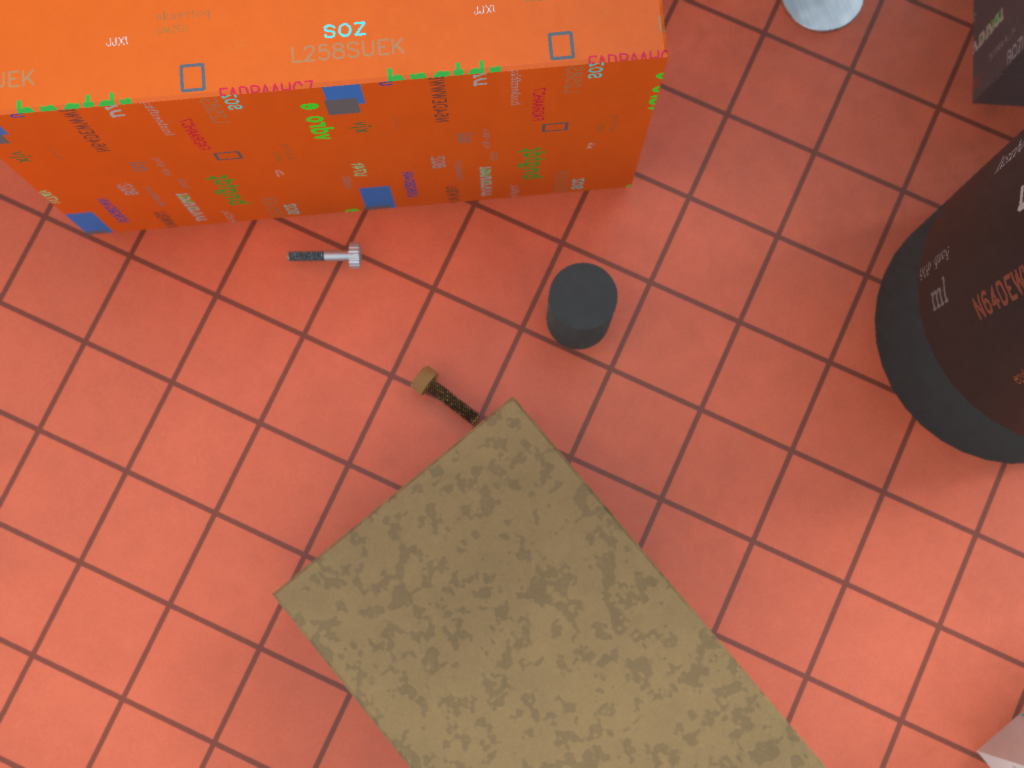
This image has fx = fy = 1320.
[request] Camera distance of the cap at (581, 305)?
[reply] Looks like 34.1 cm.
[request] From where this photo was taken, how far away is the bolt at (331, 255)?
[reply] I'd estimate 36.6 cm.
[request] From where this photo was taken, how far away is the spot at (668, 767)?
[reply] Around 31.4 cm.
[request] Find the depth of the spot at (668, 11).
[reply] The camera is 38.3 cm from the spot at (668, 11).
[request] How much distance separates the camera from the spot at (435, 519)?
[reply] Estimated at 32.4 cm.
